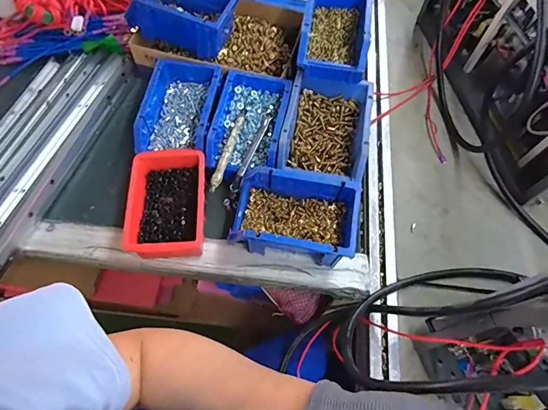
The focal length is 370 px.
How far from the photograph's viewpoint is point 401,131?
0.65 m

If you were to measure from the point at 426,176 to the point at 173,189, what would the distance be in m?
0.41

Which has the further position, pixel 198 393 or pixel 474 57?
pixel 474 57

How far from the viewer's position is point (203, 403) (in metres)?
0.30

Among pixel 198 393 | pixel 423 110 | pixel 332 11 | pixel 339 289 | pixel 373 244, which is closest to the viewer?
pixel 198 393

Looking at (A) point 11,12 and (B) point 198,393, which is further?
(A) point 11,12

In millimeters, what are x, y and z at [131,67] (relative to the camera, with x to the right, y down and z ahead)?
(-241, -232, 624)

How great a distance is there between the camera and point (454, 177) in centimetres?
61.5

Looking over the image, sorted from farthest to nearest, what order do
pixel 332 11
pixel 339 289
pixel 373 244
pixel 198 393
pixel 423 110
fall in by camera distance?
pixel 423 110, pixel 332 11, pixel 373 244, pixel 339 289, pixel 198 393

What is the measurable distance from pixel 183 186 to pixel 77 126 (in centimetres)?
19.5

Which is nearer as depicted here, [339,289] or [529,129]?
[339,289]

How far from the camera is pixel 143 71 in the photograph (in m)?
0.64

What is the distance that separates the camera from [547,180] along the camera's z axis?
527 mm

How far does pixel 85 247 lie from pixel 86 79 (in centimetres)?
29.0

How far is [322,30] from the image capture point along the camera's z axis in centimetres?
60.5

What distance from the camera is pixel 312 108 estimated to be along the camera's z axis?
0.59 m

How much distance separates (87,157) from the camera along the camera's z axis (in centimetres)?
56.5

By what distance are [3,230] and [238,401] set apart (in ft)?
1.28

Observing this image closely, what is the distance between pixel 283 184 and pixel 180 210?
0.15m

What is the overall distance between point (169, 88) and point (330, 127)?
0.867 ft

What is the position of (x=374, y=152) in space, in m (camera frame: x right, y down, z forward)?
(0.172, -0.090, 0.633)

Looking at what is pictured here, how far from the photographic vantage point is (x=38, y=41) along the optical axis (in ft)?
2.10

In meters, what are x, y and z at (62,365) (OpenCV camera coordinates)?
(-0.147, 0.111, 0.256)
